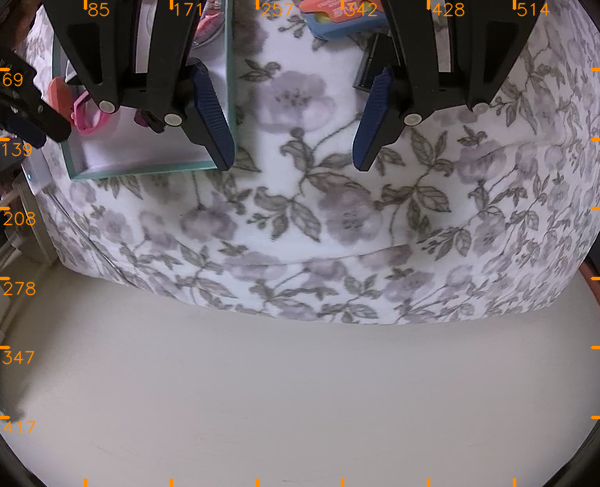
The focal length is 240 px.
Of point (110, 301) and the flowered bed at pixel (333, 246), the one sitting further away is point (110, 301).
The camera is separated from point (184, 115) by 2.6 in.
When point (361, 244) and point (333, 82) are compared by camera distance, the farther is point (361, 244).
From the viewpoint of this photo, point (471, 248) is 10.7 in away.
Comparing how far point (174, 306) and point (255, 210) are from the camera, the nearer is point (255, 210).
